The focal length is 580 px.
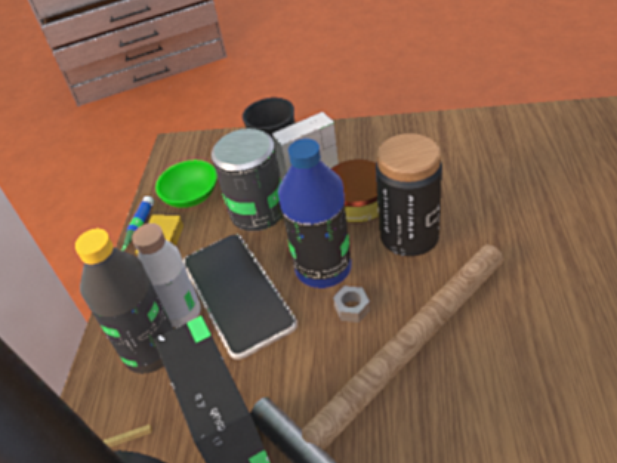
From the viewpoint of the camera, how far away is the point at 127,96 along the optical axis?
2224 millimetres

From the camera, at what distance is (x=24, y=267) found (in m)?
1.090

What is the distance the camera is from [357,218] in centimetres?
70.5

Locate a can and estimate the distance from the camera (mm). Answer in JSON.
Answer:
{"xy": [249, 179], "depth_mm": 657}

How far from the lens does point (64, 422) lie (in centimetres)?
27.1

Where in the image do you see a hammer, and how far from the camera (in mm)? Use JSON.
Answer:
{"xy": [366, 388], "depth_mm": 545}

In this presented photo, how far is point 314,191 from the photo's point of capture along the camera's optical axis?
0.561 m

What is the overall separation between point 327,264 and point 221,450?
271mm

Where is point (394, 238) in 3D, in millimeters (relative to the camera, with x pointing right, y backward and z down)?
(92, -651, 7)

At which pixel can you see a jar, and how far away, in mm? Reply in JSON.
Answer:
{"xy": [409, 194], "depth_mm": 594}

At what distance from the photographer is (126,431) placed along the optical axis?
0.565 meters

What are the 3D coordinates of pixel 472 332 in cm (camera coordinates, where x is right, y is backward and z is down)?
(15.9, -60.0, 9.7)

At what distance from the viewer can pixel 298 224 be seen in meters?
0.585

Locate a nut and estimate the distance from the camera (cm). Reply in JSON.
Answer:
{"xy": [351, 296], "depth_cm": 63.4}

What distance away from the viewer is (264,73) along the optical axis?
221.1cm
